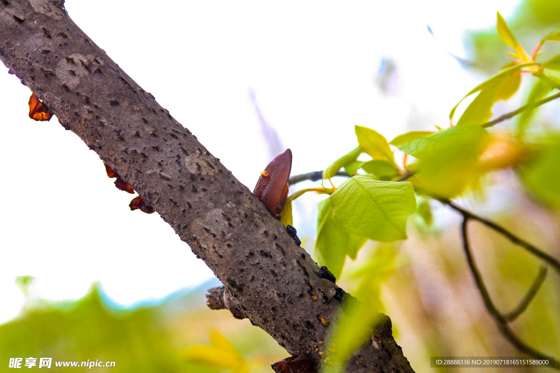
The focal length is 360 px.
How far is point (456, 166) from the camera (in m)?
0.081
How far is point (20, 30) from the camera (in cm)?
15.1
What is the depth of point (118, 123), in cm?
14.9
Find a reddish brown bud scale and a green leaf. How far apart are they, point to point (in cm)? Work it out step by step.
Reddish brown bud scale: pixel (275, 183), depth ≈ 16.0 cm
Green leaf: pixel (491, 82), depth ≈ 15.3 cm
Gap in the image plane ≈ 10.1 cm
Depth gap = 16.0 - 15.3 = 0.7 cm
Total distance = √(gap in the image plane² + depth gap²) = √(10.1² + 0.7²) = 10.1 cm
